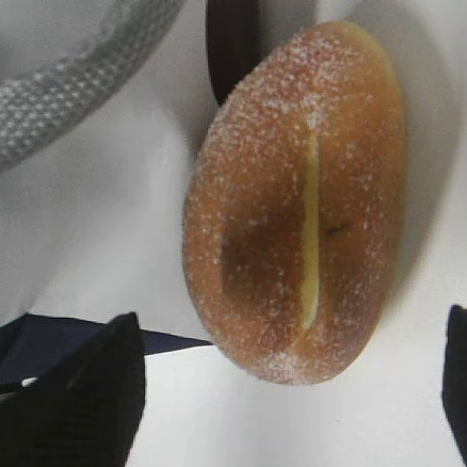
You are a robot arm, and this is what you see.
Input: Does the bread located at (x=293, y=208) stretch wider than 9 cm?
Output: No
Input: Give an estimate of the overall length of the bread located at (x=293, y=208). (in centimeters) Number only.
Output: 10.6
Input: Find the depth of the bread located at (x=293, y=208). (in centimeters) Number only.
Output: 14.0
